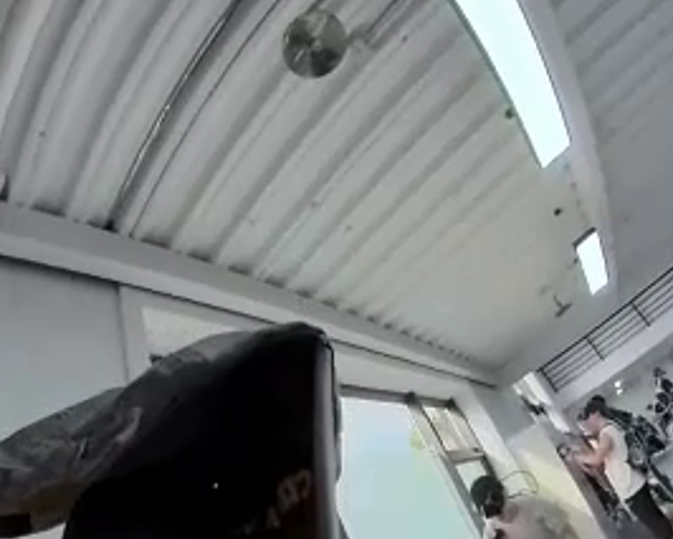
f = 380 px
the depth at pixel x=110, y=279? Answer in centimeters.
156.9 centimeters
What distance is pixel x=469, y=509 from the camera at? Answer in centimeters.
284.3 centimeters
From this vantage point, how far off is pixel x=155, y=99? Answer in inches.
53.9 inches
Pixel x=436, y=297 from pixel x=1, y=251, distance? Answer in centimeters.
284.9 centimeters
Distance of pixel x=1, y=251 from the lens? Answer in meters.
1.199 meters
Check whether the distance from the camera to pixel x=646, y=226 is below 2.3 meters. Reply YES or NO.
NO
